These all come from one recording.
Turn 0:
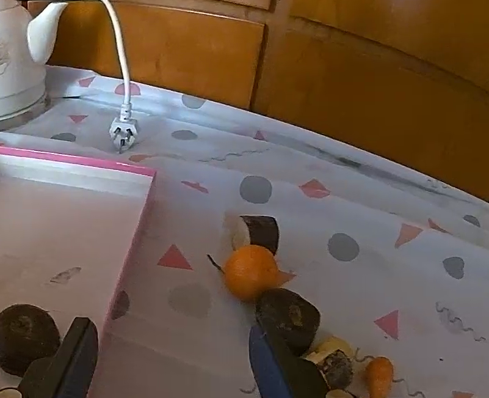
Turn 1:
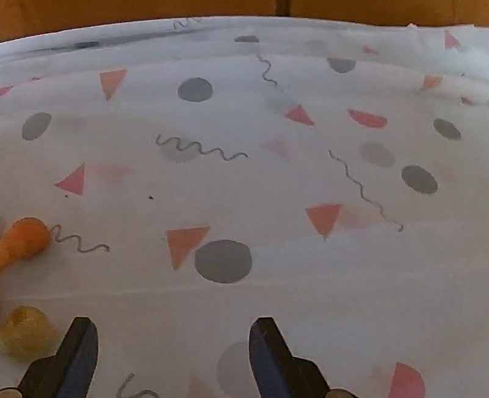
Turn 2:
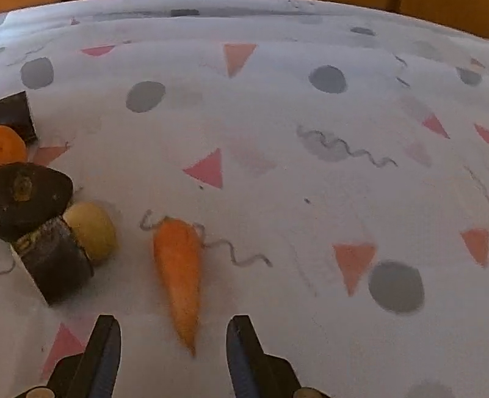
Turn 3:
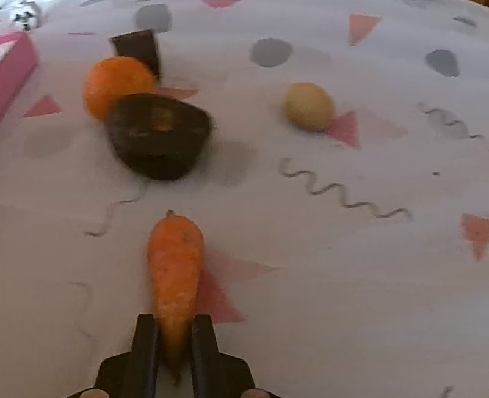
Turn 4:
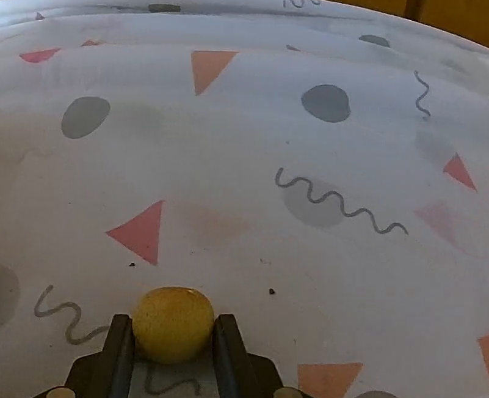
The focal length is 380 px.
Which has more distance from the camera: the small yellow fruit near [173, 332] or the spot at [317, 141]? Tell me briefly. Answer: The spot at [317, 141] is deeper.
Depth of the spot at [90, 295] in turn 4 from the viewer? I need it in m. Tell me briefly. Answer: The camera is 0.126 m from the spot at [90, 295] in turn 4.
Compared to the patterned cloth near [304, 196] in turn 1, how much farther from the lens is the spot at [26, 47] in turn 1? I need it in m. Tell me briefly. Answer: Around 0.139 m deeper.
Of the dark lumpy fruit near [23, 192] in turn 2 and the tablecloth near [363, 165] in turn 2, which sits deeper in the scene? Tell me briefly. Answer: the tablecloth
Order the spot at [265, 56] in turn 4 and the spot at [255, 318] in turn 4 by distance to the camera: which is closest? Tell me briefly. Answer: It looks like the spot at [255, 318] in turn 4 is nearer.
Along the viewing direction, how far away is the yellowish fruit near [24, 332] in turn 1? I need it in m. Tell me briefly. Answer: 0.134 m, roughly.
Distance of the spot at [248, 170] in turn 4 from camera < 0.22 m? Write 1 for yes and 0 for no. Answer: 1
